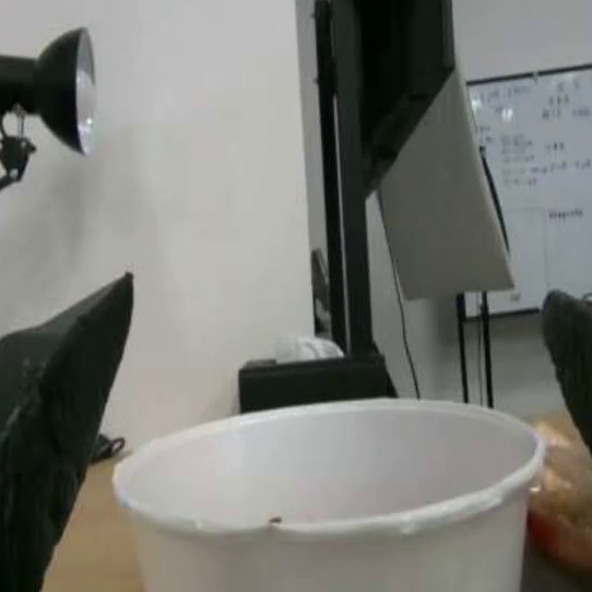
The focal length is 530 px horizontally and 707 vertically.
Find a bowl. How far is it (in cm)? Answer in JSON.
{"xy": [327, 525], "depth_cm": 20.6}
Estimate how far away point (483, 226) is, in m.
1.781
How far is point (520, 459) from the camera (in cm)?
28.4
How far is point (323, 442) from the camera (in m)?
0.411
